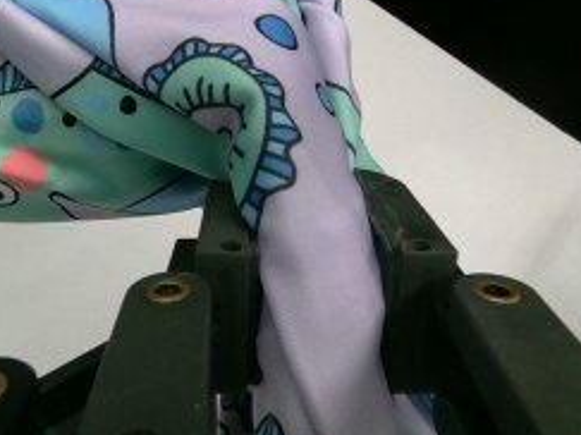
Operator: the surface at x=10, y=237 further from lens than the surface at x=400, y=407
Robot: yep
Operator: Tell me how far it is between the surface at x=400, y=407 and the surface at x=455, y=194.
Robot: Somewhere around 36.1 cm.
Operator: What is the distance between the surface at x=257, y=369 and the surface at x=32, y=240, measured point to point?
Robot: Around 25.5 cm, point to point.
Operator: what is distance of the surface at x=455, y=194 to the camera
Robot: Estimated at 42.2 cm.
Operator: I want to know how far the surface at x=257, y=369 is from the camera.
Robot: About 8.5 cm.
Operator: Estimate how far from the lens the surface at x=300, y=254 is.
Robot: The camera is 8.3 cm from the surface at x=300, y=254.
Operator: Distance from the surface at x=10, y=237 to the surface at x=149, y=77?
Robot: Approximately 24.5 cm.
